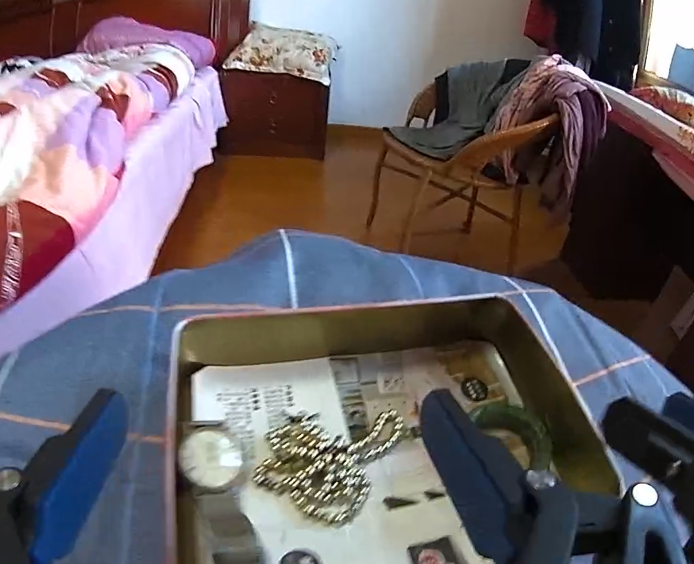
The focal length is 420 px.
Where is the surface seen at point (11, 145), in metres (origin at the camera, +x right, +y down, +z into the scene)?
(-0.583, -0.251, 0.524)

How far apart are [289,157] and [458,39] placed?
4.026 ft

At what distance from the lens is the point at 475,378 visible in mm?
248

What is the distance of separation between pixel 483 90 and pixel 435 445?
4.601 feet

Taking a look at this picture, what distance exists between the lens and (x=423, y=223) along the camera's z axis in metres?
1.615

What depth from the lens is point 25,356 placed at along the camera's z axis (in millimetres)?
189

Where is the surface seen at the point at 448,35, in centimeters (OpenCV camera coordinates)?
(64.0, -138.0, 201.1)

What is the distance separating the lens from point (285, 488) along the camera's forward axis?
17.4cm

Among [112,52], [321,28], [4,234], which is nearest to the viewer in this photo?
[4,234]

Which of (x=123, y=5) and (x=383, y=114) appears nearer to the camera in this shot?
(x=123, y=5)

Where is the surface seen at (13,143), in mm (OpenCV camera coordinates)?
(-582, -256, 528)

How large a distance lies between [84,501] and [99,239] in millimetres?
720

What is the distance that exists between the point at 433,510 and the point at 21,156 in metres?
0.770

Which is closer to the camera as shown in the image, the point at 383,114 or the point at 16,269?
the point at 16,269

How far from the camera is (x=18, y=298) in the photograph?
0.400m

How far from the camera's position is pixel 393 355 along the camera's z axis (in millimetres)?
255

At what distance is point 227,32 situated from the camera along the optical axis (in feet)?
5.526

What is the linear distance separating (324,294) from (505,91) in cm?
114.9

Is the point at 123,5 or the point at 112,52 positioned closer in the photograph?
the point at 112,52

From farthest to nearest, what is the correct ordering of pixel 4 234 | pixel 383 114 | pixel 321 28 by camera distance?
pixel 383 114 → pixel 321 28 → pixel 4 234

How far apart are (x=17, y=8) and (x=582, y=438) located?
110.49 inches

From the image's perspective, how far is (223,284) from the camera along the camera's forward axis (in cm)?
27.3

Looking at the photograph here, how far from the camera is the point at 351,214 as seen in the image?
163.5cm
